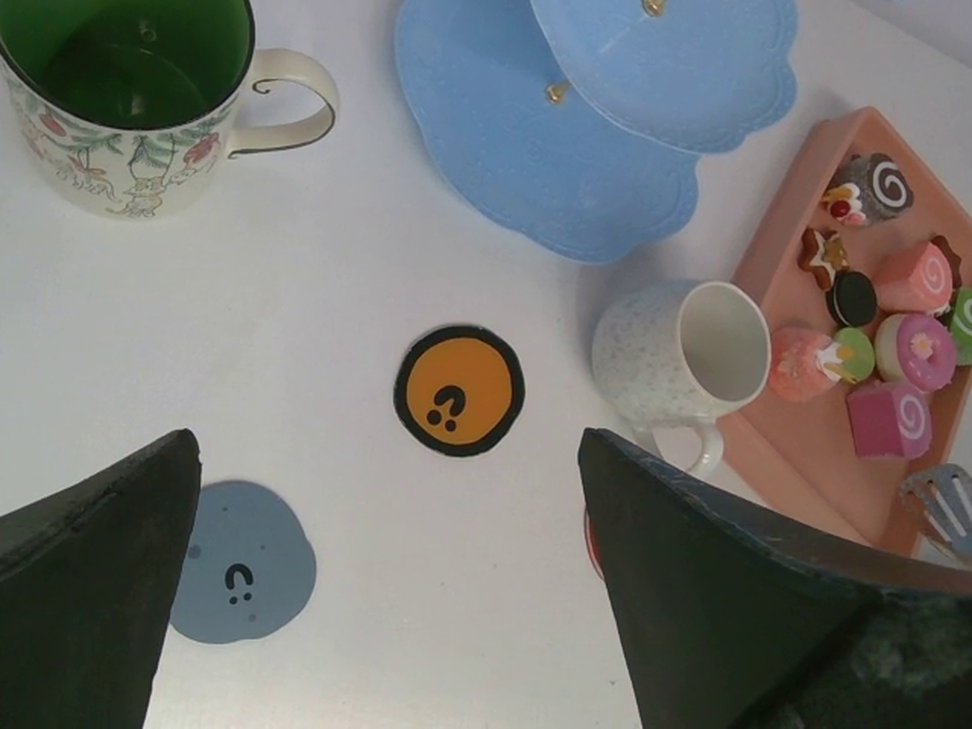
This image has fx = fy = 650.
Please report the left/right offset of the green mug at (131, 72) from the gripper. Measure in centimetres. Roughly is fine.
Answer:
Left: 14 cm
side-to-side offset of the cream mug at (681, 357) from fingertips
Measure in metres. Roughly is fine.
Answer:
Right: 0.17 m
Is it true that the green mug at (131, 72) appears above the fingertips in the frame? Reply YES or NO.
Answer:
YES
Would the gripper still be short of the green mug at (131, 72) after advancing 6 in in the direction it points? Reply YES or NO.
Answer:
YES
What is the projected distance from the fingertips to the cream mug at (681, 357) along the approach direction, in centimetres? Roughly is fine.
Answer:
16 cm
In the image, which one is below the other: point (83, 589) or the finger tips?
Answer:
Point (83, 589)
